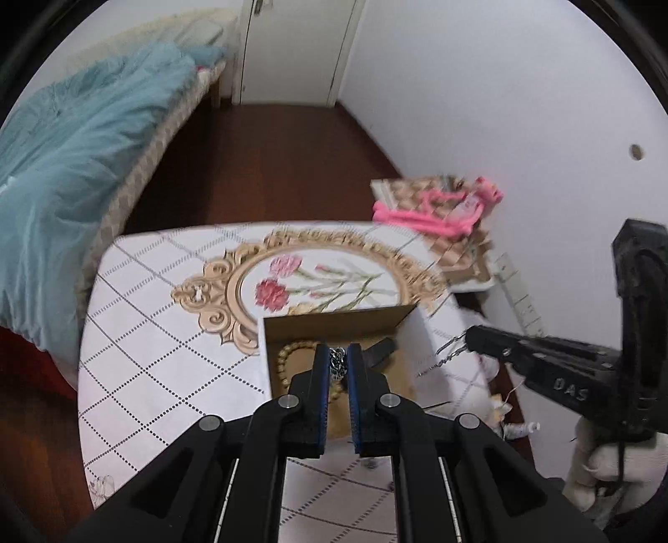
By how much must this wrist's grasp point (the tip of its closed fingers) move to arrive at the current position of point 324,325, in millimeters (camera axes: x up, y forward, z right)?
(-9, 139, -12)

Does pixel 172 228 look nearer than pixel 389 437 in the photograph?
No

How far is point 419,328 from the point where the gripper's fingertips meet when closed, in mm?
183

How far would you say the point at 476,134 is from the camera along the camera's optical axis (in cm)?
75.9

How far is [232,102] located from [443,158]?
182.3 centimetres

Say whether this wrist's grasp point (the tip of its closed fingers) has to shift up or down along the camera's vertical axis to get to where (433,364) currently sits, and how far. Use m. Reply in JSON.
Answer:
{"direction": "down", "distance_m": 0.055}

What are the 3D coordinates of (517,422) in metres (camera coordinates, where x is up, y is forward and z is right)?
(-0.510, 0.663, 0.671)

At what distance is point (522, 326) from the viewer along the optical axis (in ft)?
2.30

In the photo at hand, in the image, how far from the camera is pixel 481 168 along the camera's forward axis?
2.569ft

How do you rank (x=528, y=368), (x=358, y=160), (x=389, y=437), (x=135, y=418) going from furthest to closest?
1. (x=358, y=160)
2. (x=135, y=418)
3. (x=528, y=368)
4. (x=389, y=437)

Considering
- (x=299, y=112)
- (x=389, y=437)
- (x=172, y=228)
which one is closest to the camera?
(x=389, y=437)

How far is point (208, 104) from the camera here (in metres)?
1.56

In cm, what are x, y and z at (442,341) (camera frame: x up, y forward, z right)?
(-8.3, 34.1, 15.4)

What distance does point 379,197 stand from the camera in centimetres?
91.1

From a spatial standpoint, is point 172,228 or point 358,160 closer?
point 172,228

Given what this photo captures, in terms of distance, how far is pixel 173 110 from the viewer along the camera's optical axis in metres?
0.58

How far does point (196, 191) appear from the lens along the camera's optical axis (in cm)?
100.5

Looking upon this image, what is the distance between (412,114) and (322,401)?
1435mm

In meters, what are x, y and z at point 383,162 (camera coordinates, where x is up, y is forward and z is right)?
(0.746, 1.433, 0.290)

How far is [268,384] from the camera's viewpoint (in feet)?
0.65

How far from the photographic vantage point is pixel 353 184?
1277 mm

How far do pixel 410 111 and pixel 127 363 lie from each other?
4.871 ft

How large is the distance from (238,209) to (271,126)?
3.064 ft

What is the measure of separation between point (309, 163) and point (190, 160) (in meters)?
0.68

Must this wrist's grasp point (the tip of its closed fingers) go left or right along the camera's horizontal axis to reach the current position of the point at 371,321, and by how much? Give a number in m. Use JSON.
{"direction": "right", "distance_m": 0.041}

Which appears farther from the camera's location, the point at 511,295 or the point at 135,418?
the point at 511,295

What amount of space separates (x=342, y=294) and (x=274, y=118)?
1843mm
